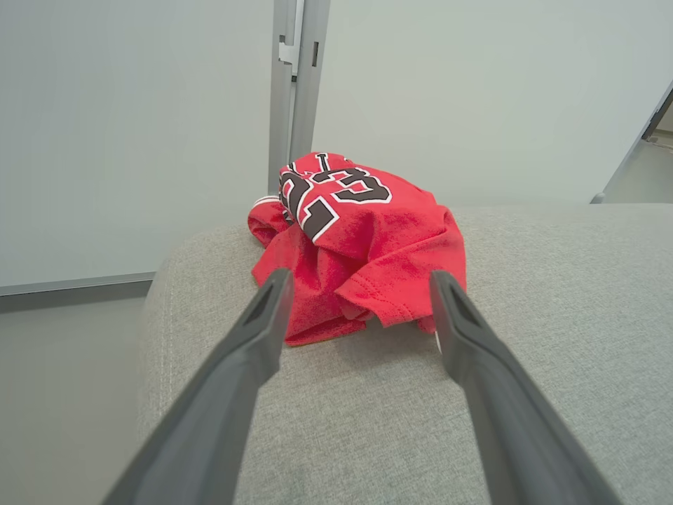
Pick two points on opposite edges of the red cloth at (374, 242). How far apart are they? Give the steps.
Actual size ~ 15.6 cm
Endpoints: (264, 253), (460, 234)
Size in the image = sqrt((460 - 264)**2 + (253 - 234)**2) = 197 px
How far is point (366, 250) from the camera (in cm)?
22.4
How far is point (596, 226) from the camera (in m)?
0.478
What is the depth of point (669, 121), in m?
2.843
